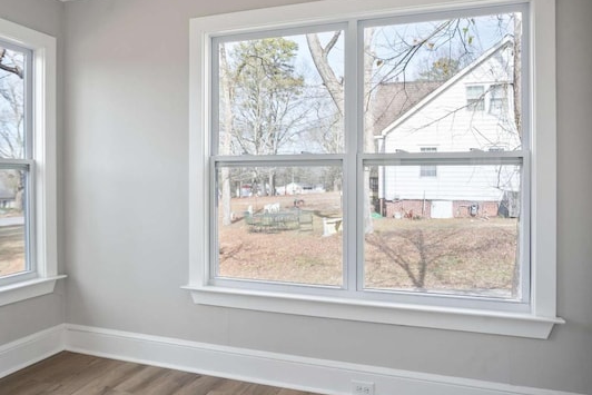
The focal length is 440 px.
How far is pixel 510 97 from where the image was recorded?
2.41m

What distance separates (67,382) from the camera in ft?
9.03

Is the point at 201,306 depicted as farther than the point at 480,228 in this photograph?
Yes

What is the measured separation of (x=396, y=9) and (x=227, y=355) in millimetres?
2384

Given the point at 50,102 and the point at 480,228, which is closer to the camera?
the point at 480,228

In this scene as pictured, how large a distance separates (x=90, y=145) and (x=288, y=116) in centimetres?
152

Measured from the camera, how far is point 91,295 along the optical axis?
3.22 meters

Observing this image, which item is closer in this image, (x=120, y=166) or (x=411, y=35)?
(x=411, y=35)

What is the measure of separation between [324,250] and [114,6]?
230cm

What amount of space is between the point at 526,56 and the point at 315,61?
3.90 ft

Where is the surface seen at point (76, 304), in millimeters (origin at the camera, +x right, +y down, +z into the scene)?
(-1663, 807, 3271)

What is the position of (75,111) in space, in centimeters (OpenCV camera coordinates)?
(-165, -64, 320)

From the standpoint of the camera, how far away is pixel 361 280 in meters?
2.67

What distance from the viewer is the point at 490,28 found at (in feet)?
8.00

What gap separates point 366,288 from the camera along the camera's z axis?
8.77ft

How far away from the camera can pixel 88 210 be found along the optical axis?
10.5 feet

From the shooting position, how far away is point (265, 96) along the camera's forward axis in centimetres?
285

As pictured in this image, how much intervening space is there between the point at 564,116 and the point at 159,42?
8.28ft

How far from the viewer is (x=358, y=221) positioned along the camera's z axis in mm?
2661

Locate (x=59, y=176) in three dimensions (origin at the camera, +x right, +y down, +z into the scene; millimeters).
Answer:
(-1776, -159, 3222)

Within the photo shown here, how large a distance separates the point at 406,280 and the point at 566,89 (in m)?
1.33
